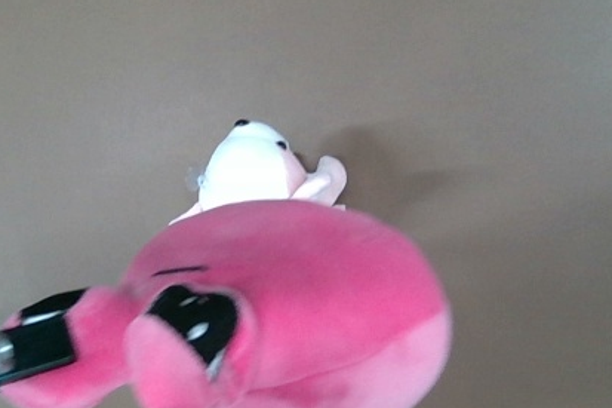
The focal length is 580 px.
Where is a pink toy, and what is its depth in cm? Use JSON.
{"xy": [274, 330], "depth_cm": 23.3}
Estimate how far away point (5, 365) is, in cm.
28.0
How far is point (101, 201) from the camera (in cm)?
79.5
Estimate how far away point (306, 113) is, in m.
0.650
